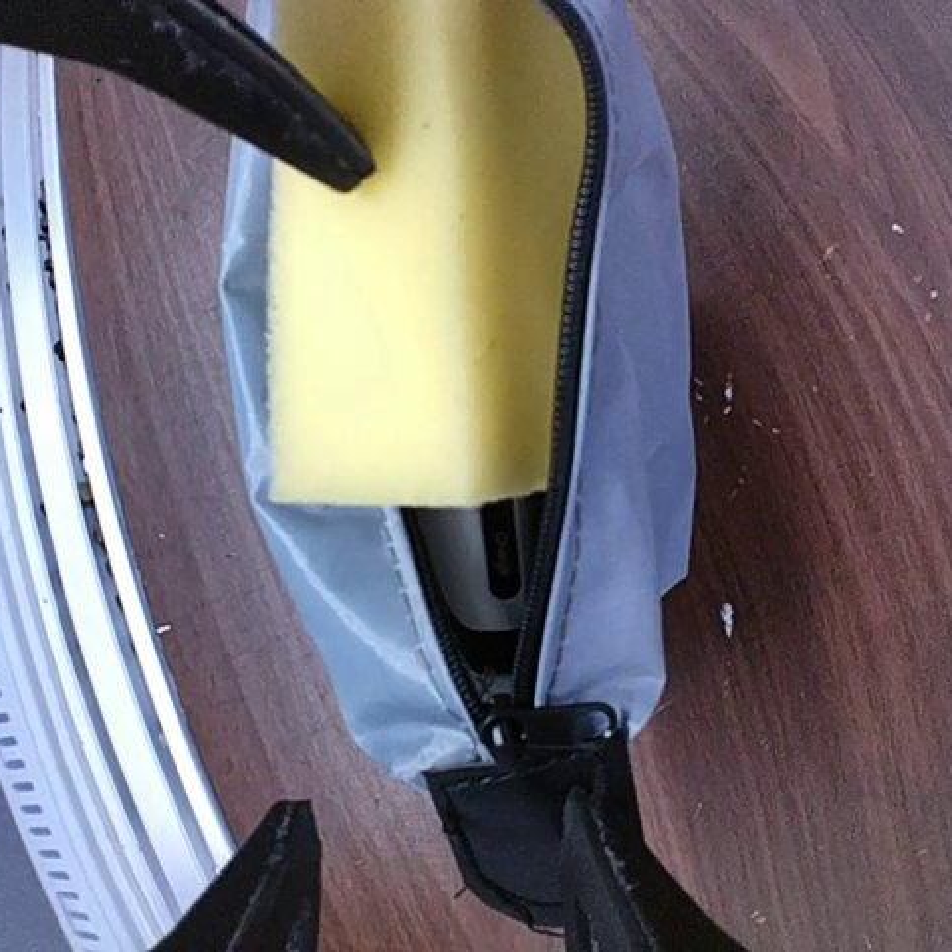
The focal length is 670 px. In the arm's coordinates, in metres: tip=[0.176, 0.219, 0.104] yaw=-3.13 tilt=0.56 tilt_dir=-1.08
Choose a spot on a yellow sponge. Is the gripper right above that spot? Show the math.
Yellow sponge: pixel (415, 286)
Going straight down, the gripper lands at: (439, 831)
Gap right in the picture ≈ 0.006 m, after correcting for the viewing angle (in raw pixels, the point is left of the landing spot)
Gap up in the picture ≈ 0.074 m
Picture right, in the arm's axes = (cos(yaw), sin(yaw)) = (cos(-3.13), sin(-3.13)) = (-1.000, -0.012)
Picture up, in the arm's axes = (-sin(yaw), cos(yaw)) = (0.012, -1.000)
Move = gap right × picture right + gap up × picture up = 0.006 × (-1.000, -0.012) + 0.074 × (0.012, -1.000) = (-0.005, -0.074) m
New position = tip + move = (0.176, 0.219) + (-0.005, -0.074) = (0.171, 0.145) m
Distance to move = √((-0.005)² + (-0.074)²) = 0.074 m
Lined up (within 0.02 m)? 0.074 ≥ 0.02, so no
